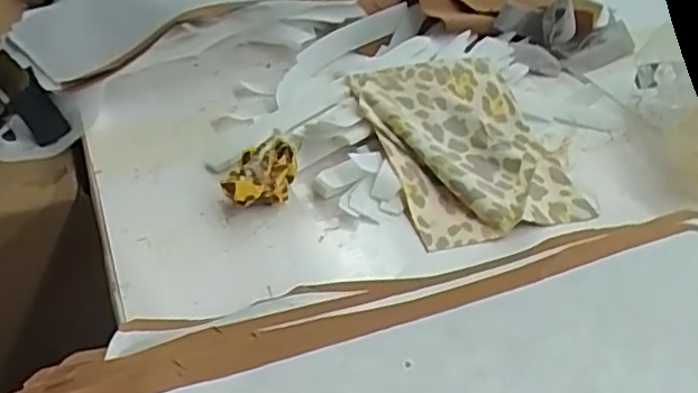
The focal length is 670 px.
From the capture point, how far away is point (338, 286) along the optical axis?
0.390m

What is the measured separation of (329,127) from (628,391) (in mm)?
278

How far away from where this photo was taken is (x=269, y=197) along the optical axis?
18.42 inches

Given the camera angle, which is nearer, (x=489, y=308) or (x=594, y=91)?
(x=489, y=308)

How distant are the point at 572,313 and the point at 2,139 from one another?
0.466m

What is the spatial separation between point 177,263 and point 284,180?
91 millimetres

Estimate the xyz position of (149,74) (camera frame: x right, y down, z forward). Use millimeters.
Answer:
(-178, -109, 602)

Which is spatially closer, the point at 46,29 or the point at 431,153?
the point at 431,153

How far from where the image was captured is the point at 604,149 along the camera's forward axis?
20.89 inches

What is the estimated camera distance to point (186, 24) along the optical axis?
0.566 m

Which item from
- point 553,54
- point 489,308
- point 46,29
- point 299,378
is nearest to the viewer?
point 299,378

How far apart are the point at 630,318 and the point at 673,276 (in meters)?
0.043

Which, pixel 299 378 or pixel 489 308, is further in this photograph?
pixel 489 308

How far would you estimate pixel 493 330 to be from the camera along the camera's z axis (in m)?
0.339

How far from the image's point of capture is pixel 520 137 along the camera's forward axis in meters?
0.535

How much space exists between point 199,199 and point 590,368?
0.284 metres

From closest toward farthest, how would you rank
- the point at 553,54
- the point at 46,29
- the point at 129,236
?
the point at 129,236
the point at 553,54
the point at 46,29

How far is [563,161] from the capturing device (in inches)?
20.17

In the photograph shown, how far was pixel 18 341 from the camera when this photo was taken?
538mm

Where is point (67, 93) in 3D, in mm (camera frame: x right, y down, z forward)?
(-226, -83, 543)

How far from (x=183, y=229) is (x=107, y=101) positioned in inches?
6.56

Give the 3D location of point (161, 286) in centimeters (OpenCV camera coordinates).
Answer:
(-11.7, 5.6, 42.1)

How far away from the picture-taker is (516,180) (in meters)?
0.498
